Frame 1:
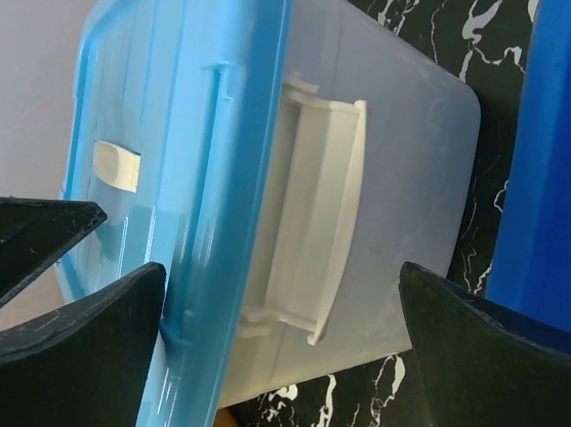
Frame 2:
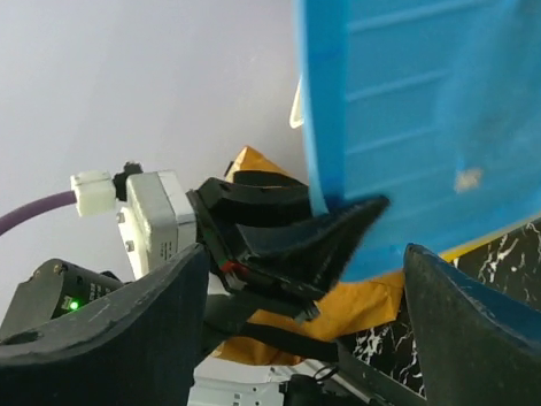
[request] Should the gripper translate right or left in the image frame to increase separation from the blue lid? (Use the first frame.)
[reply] right
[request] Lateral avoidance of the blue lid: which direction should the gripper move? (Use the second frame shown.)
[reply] left
